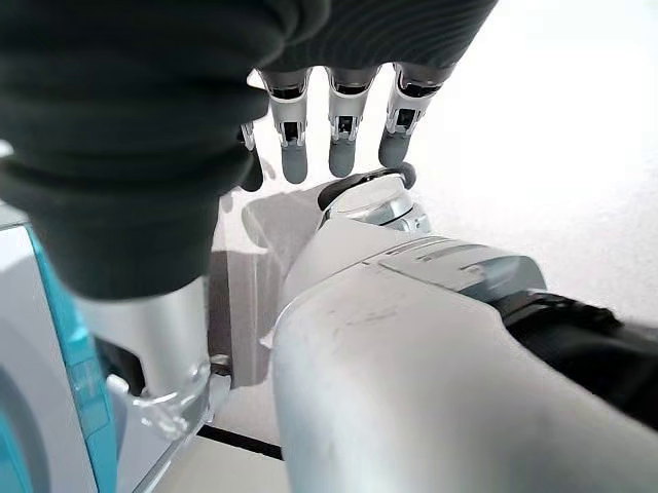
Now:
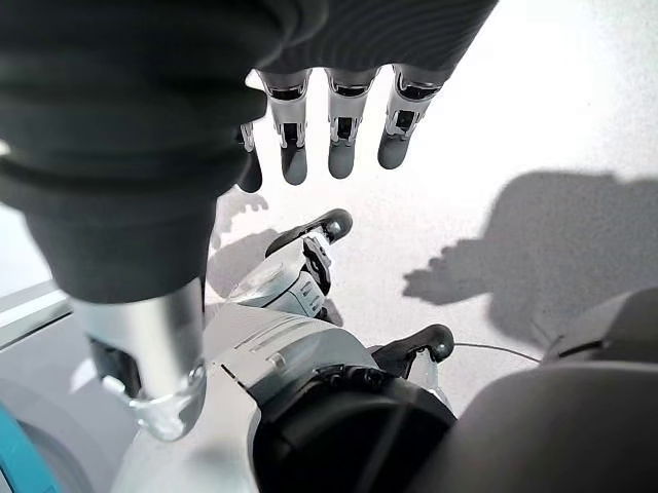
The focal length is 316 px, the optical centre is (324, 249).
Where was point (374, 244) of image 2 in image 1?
[430, 208]
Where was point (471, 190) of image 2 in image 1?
[550, 171]
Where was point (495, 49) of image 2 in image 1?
[622, 21]
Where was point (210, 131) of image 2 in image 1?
on the gripper
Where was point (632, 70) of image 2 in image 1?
out of view
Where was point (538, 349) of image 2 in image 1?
hidden
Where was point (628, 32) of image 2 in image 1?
out of view
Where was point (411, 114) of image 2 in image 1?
on the gripper
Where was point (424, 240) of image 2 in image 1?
[484, 214]
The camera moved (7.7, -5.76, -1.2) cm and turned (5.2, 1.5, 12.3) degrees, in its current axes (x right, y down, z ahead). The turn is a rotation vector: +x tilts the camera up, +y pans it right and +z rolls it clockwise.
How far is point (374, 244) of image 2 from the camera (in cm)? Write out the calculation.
In image 1: (430, 208)
Lens distortion: small
With the camera's turn undone = (430, 208) rotated by (-5.2, -1.5, -12.3) degrees = (412, 217)
Parallax in x = 412 - 374 = 38 px
Pixels from centre = 412 - 324 = 88 px
Depth = (focal length × move right - pixels from centre × move ahead) / parallax = (316 × 7.7 - 88 × (-1.2)) / 38 = (2433.2 - (-105.6)) / 38 = 2538.8 / 38 = 66.8 cm
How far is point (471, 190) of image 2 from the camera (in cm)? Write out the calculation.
In image 1: (550, 171)
Lens distortion: small
With the camera's turn undone = (550, 171) rotated by (-5.2, -1.5, -12.3) degrees = (515, 158)
Parallax in x = 515 - 471 = 44 px
Pixels from centre = 515 - 324 = 191 px
Depth = (focal length × move right - pixels from centre × move ahead) / parallax = (316 × 7.7 - 191 × (-1.2)) / 44 = (2433.2 - (-229.2)) / 44 = 2662.4 / 44 = 60.5 cm
